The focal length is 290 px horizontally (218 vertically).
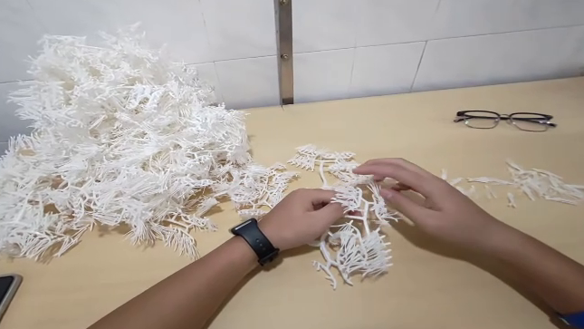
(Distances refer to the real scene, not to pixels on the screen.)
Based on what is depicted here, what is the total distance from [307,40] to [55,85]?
0.467m

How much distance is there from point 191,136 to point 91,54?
21.7 centimetres

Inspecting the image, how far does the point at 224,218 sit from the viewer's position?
410mm

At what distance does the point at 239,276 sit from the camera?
312 millimetres

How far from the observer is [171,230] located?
38.2 centimetres

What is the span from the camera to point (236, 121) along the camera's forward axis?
0.423 meters

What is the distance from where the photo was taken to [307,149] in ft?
1.628

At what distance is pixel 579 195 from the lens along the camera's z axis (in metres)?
0.465

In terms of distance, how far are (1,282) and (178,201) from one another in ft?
0.749

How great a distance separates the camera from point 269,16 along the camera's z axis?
1.615ft

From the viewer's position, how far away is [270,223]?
1.097 feet

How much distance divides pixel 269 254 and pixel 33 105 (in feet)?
1.217

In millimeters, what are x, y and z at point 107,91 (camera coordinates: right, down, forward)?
(-233, -119, 316)

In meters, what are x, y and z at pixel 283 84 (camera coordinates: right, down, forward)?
(-0.021, -0.243, 0.634)

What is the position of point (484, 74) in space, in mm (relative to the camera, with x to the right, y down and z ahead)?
(454, -292, 733)

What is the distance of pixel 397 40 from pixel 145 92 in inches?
21.26

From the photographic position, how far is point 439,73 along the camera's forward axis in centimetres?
70.2

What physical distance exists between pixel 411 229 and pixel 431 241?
2.2 centimetres
